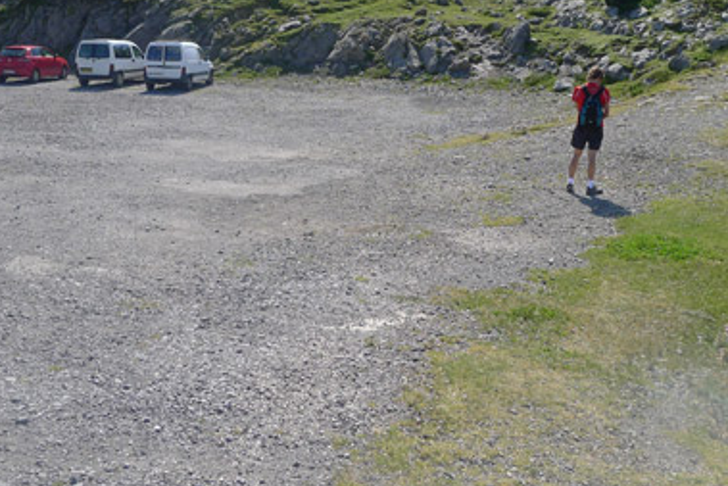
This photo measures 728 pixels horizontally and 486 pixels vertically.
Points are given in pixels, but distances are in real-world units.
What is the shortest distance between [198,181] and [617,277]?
948cm

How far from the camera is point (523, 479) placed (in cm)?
658

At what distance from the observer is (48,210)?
1438 cm

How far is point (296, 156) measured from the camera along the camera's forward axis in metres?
20.6

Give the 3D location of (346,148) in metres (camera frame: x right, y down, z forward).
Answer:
(-0.47, -2.52, 21.77)

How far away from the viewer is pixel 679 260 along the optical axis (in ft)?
37.8

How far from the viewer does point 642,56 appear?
1216 inches

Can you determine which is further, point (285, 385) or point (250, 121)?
point (250, 121)

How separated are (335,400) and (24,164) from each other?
13.6 meters

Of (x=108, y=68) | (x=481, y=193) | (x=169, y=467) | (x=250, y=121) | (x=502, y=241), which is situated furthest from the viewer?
(x=108, y=68)

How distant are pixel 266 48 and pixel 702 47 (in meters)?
22.0

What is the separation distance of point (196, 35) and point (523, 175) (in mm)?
33631

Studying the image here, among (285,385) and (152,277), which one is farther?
(152,277)

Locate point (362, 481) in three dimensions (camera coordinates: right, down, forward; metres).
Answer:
(-0.02, 1.81, 6.40)

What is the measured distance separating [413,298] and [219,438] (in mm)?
3973

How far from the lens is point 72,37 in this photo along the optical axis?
51.1 metres

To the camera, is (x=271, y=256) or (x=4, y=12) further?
(x=4, y=12)

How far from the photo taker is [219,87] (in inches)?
1474

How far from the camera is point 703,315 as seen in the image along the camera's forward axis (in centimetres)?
982

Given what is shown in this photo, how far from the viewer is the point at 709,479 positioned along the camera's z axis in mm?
6746

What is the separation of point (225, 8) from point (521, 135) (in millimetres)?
30000

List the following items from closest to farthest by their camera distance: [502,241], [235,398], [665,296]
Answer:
[235,398]
[665,296]
[502,241]

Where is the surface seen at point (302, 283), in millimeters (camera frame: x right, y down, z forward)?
(-824, 528, 10921)
